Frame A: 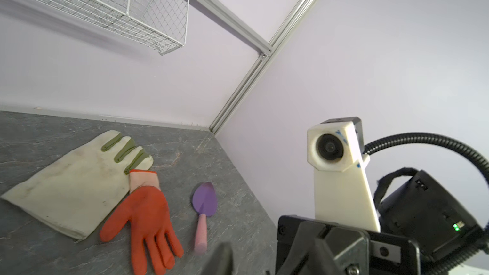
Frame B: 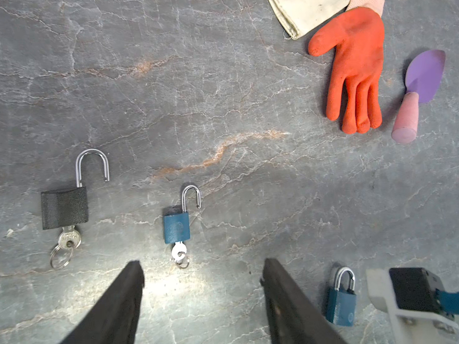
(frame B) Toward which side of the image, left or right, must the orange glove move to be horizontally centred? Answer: left
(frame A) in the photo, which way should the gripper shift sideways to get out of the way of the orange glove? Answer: right
